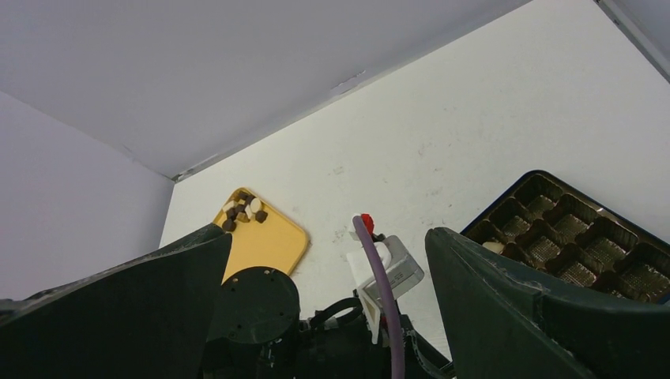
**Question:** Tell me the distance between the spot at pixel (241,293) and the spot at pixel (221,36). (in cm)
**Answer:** 65cm

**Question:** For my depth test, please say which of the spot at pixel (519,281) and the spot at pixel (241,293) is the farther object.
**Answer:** The spot at pixel (241,293)

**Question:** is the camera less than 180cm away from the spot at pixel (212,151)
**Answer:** Yes

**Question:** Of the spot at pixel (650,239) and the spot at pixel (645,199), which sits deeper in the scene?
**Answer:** The spot at pixel (645,199)

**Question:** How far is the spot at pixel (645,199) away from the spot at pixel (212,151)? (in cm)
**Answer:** 98cm

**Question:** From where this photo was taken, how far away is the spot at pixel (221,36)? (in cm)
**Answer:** 72cm

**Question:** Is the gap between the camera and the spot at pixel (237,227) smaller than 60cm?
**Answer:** No

